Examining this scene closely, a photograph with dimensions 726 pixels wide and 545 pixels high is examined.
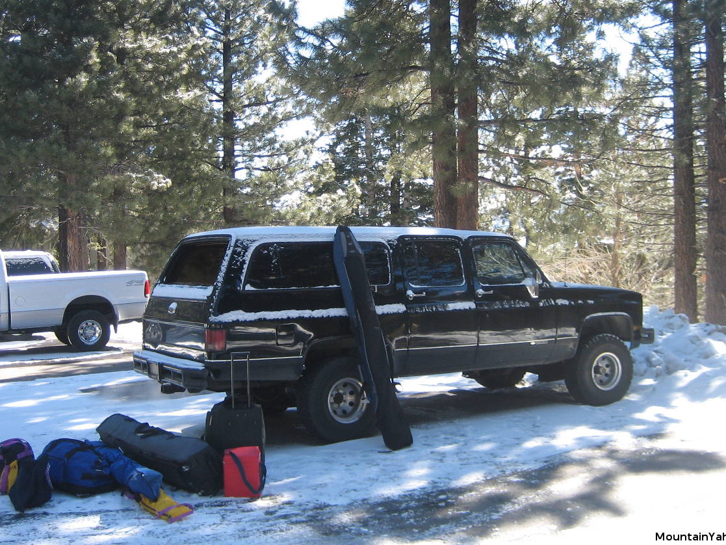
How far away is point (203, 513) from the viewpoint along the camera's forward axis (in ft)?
16.2

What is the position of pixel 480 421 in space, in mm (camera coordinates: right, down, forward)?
(1228, 1557, 7548)

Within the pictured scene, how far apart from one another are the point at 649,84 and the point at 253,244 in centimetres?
1216

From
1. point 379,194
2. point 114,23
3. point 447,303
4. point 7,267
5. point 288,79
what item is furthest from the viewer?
point 379,194

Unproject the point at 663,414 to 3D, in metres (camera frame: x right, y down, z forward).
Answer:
(3.23, 1.52, 7.74)

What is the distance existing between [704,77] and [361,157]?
68.1ft

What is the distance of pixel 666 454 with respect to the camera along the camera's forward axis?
629 centimetres

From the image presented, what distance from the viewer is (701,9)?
1460 cm

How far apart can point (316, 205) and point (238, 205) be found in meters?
2.68

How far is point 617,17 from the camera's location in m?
12.5

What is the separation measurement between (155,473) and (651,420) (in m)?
5.09

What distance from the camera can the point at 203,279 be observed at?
6712 mm

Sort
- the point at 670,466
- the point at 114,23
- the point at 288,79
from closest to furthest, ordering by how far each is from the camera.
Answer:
the point at 670,466 < the point at 288,79 < the point at 114,23

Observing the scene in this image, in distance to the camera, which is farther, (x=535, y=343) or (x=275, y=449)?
(x=535, y=343)

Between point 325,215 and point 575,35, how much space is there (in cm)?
1349

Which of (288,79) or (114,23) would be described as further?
(114,23)

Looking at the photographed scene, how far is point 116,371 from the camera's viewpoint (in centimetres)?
1116

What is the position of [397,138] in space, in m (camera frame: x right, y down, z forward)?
(0.61, -2.37, 12.85)

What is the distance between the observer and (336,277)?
22.2 ft

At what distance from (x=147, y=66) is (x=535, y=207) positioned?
12.5 meters

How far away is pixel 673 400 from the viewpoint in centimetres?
828

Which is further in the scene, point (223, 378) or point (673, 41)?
point (673, 41)

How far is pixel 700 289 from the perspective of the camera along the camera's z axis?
2355 centimetres
